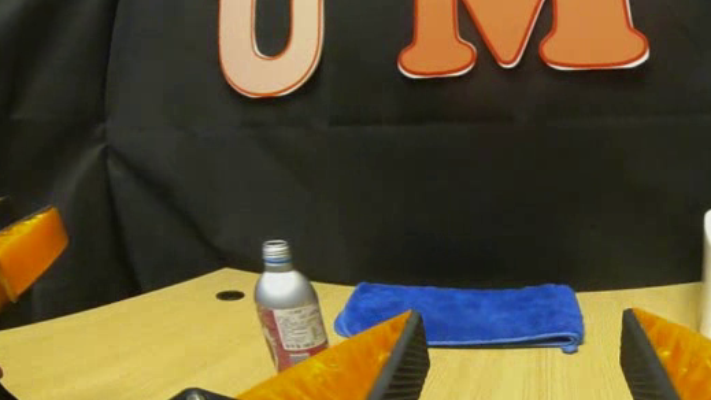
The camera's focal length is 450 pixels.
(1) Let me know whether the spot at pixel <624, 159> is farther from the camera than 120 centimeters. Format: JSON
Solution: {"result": false}
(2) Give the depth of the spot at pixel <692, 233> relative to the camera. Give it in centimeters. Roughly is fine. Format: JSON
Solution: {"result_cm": 50}
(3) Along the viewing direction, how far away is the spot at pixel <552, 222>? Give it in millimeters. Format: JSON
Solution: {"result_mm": 590}
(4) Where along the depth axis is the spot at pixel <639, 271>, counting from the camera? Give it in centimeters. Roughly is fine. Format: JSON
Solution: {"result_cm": 56}
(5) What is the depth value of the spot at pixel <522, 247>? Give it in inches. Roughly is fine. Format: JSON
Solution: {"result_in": 25}
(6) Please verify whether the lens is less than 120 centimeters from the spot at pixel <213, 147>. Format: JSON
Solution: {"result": true}
